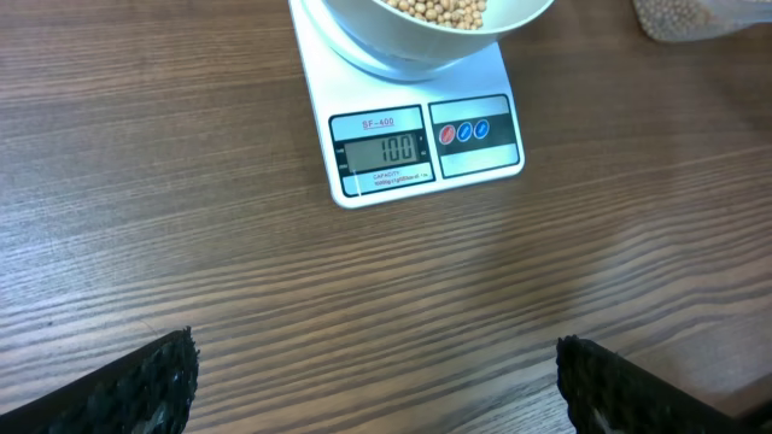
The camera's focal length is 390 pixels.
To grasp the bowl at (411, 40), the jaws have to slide right.
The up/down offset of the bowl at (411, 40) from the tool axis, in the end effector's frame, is 6.6 cm up.
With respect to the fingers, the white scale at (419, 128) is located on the right.
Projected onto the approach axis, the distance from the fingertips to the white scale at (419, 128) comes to 20.4 cm.
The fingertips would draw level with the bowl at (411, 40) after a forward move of 16.0 cm.
